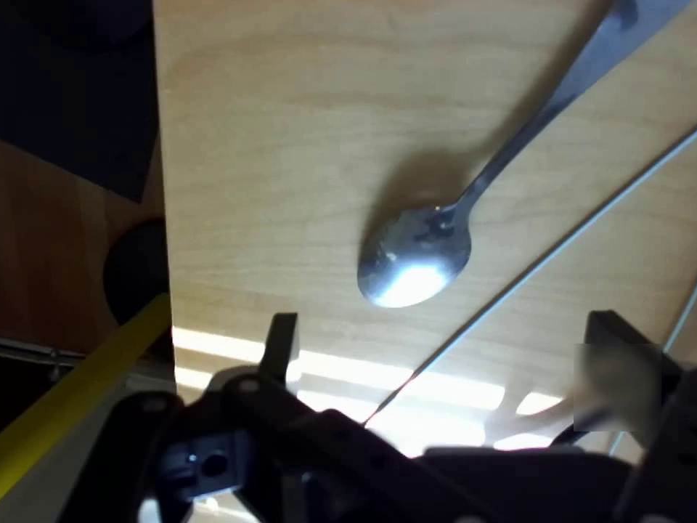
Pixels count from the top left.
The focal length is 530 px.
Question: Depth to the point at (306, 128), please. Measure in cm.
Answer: About 23.5 centimeters.

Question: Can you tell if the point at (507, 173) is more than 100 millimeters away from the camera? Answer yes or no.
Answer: yes

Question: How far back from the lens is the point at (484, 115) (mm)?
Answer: Around 222 millimeters.

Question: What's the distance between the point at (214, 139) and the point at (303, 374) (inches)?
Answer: Best guess: 5.2 inches.

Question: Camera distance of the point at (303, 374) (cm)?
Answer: Its depth is about 29.0 centimeters.

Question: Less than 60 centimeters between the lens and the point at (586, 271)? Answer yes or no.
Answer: yes

